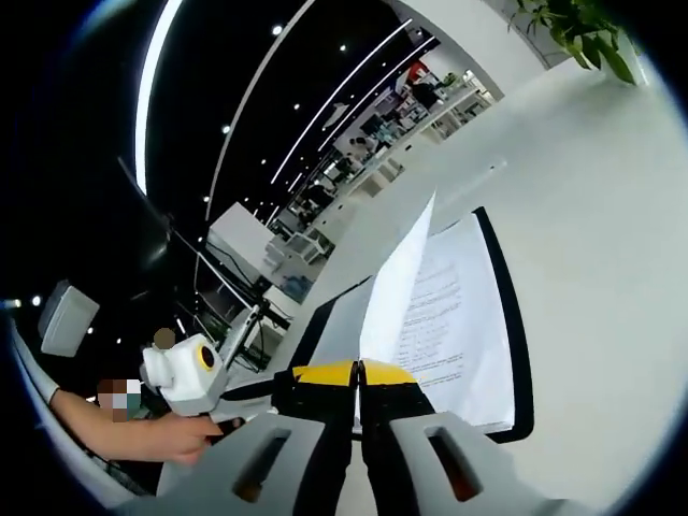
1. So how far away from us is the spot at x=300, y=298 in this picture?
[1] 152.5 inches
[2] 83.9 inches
[1] 152.5 inches
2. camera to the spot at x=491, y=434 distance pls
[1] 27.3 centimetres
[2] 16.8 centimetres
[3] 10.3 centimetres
[3] 10.3 centimetres
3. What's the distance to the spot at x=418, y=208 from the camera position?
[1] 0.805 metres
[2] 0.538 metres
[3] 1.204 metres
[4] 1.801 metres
[2] 0.538 metres
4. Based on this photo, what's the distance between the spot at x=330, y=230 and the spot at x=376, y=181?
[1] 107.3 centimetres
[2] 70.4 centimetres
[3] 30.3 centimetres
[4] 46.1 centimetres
[1] 107.3 centimetres
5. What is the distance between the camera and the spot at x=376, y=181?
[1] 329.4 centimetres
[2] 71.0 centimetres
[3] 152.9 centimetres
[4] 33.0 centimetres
[1] 329.4 centimetres
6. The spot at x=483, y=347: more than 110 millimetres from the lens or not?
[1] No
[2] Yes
[2] Yes
